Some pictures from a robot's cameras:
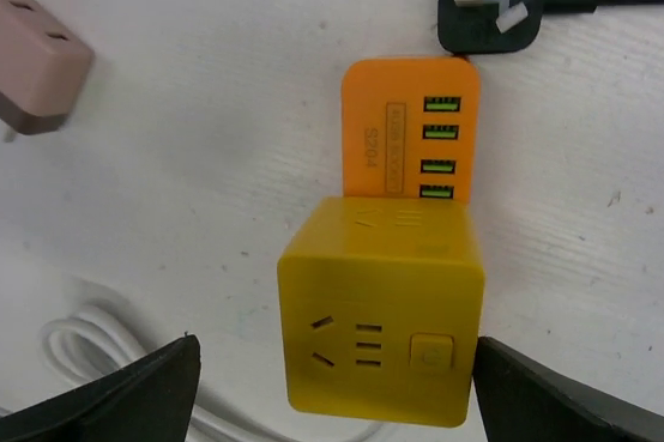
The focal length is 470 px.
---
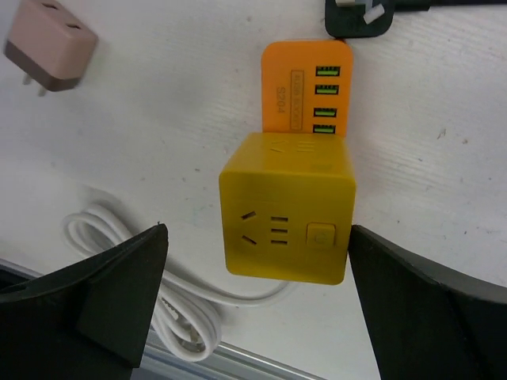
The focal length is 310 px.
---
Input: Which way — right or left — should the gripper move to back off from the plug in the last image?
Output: Right.
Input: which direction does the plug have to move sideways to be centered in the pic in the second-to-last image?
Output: Right.
